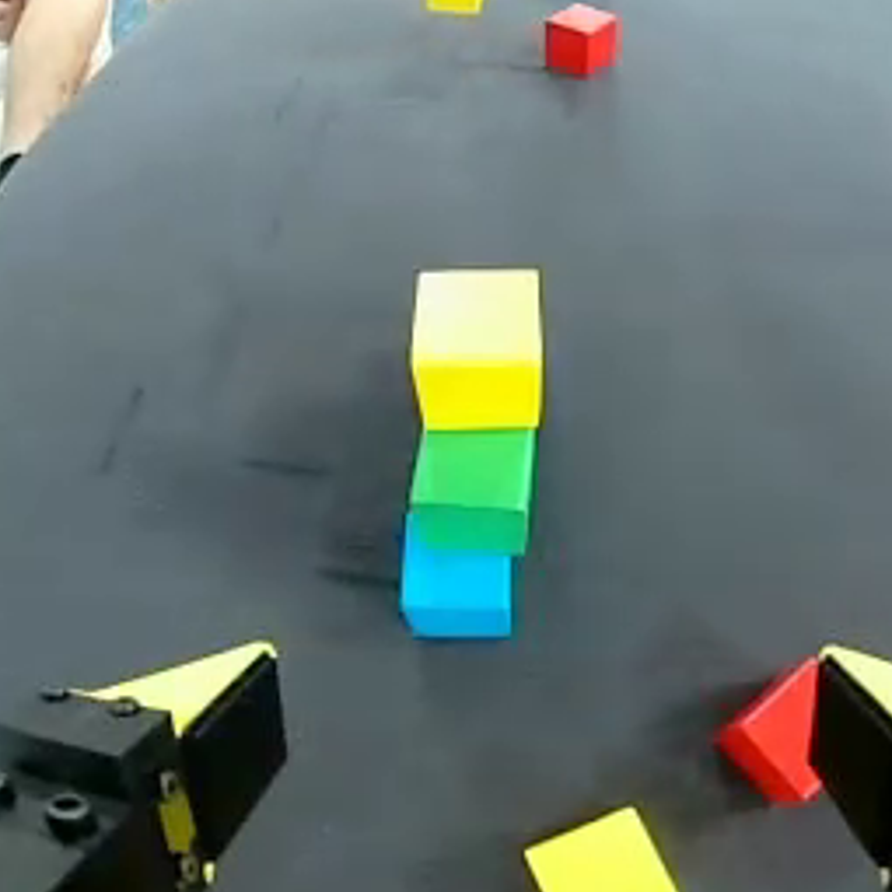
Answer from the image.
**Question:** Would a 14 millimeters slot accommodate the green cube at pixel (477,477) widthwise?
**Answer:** Nope

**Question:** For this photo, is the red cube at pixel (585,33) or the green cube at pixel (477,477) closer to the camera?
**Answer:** The green cube

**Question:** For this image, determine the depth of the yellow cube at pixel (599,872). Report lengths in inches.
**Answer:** 6.2 inches

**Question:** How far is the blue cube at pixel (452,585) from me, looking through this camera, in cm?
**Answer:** 20.0 centimeters

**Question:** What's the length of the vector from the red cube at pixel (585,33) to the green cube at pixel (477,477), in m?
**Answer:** 0.291 meters

